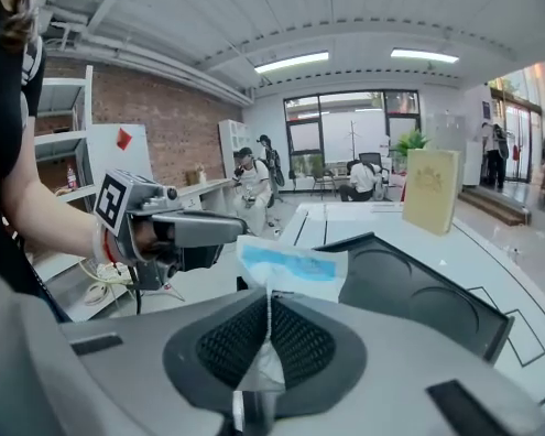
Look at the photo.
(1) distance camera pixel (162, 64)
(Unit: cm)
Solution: Depth: 146.2 cm.
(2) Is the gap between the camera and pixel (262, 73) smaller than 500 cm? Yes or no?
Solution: yes
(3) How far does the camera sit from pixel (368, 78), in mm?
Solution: 2901 mm or so.
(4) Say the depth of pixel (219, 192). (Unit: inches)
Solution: 105.7 in, roughly.
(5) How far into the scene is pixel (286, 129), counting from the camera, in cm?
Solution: That's 409.5 cm.
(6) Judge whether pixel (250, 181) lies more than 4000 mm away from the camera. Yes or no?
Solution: no
